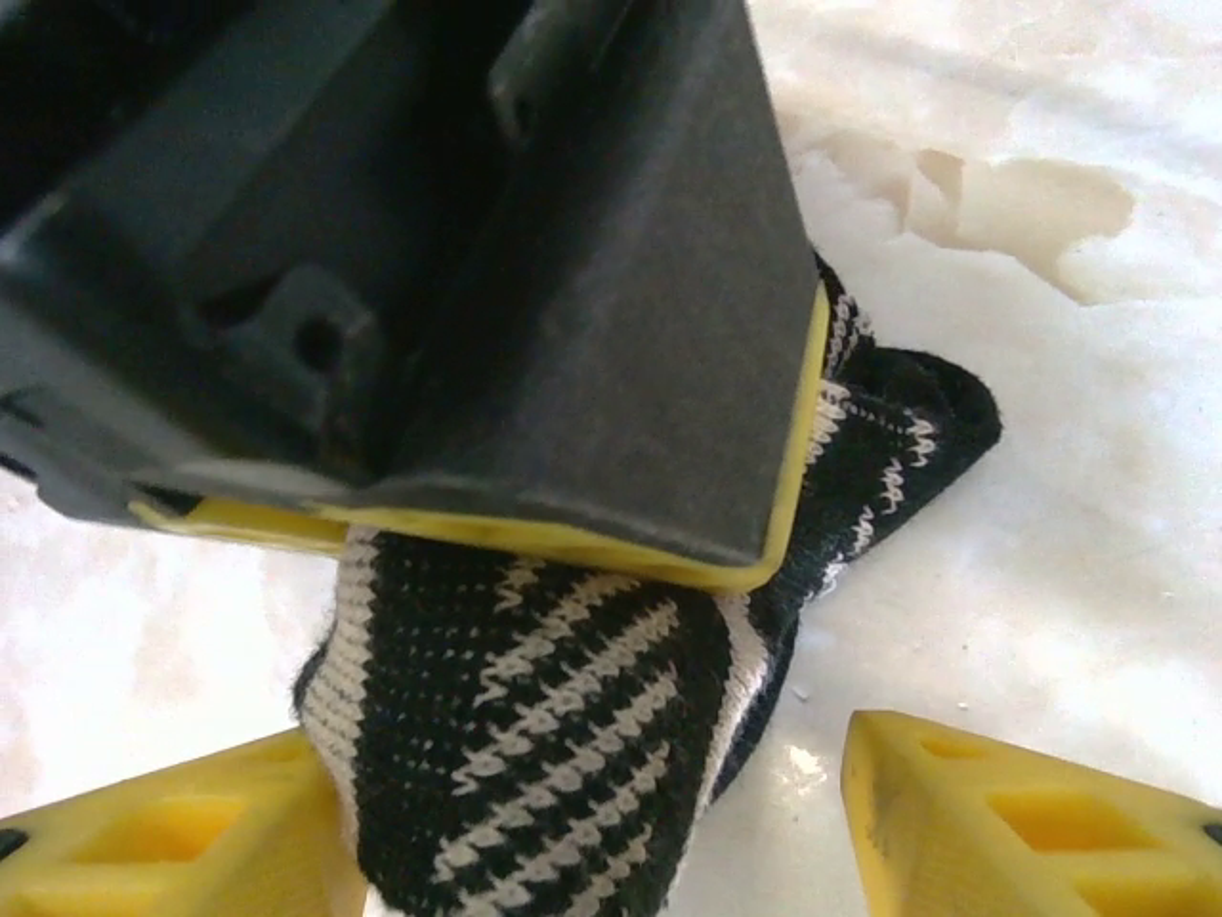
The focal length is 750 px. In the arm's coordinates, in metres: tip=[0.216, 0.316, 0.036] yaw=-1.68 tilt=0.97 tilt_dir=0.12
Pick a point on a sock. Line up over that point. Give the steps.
Sock: at (527, 725)
Going straight down, the gripper lands at: (616, 750)
Error right in the picture ≈ 0.002 m
Error up in the picture ≈ -0.002 m
Picture right, in the arm's axes = (cos(yaw), sin(yaw)) = (cos(-1.68), sin(-1.68)) = (-0.109, -0.994)
Picture up, in the arm's axes = (-sin(yaw), cos(yaw)) = (0.994, -0.109)
Move = error right · picture right + error up · picture up = 0.002 · (-0.109, -0.994) + (-0.002) · (0.994, -0.109) = (-0.002, -0.002) m
New position = tip + move = (0.216, 0.316) + (-0.002, -0.002) = (0.214, 0.314) m
Length of the move = √((-0.002)² + (-0.002)²) = 0.003 m
Lined up already (within 0.02 m)? 0.003 < 0.02, so yes
